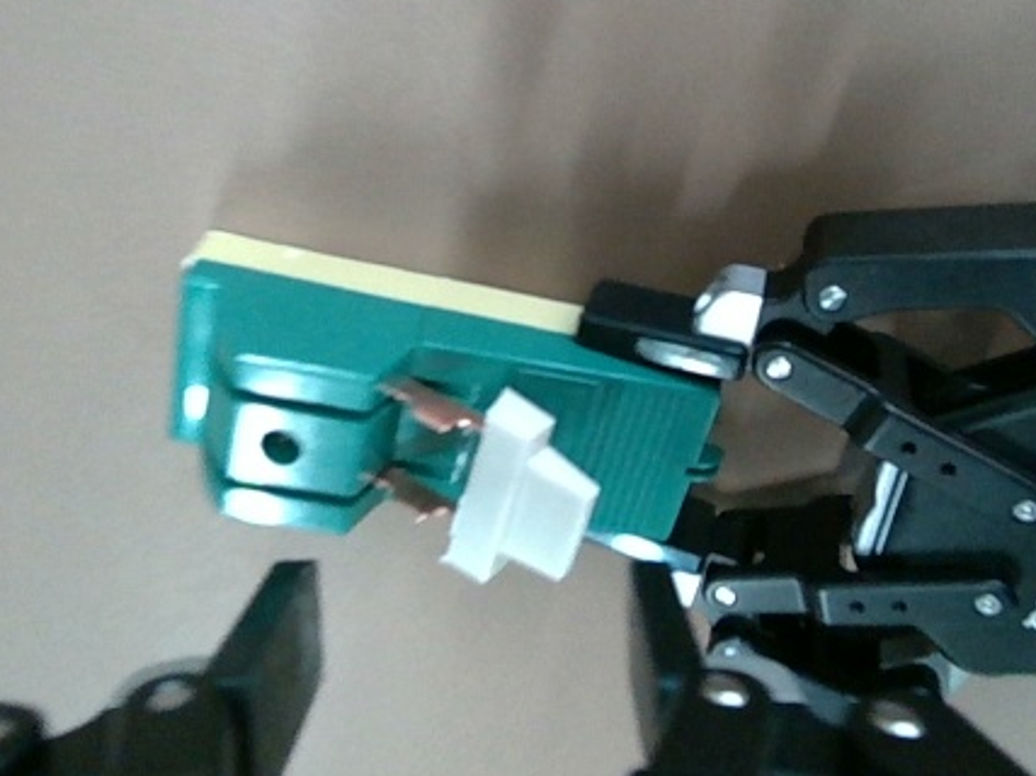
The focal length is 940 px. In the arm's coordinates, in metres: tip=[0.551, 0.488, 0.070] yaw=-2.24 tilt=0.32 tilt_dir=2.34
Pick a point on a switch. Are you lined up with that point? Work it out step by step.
Switch: at (394, 396)
Where the gripper would land: (478, 553)
Gap right in the picture ≈ -0.017 m
Gap up in the picture ≈ 0.022 m
Picture right, in the arm's axes = (cos(yaw), sin(yaw)) = (cos(-2.24), sin(-2.24)) = (-0.620, -0.784)
Picture up, in the arm's axes = (-sin(yaw), cos(yaw)) = (0.784, -0.620)
Move = gap right × picture right + gap up × picture up = -0.017 × (-0.620, -0.784) + 0.022 × (0.784, -0.620) = (0.028, 0.000) m
Target = tip + move = (0.551, 0.488) + (0.028, 0.000) = (0.579, 0.488) m
Length of the move = √(0.028² + 0.000²) = 0.028 m
Lined up (within 0.02 m)? 0.028 ≥ 0.02, so no
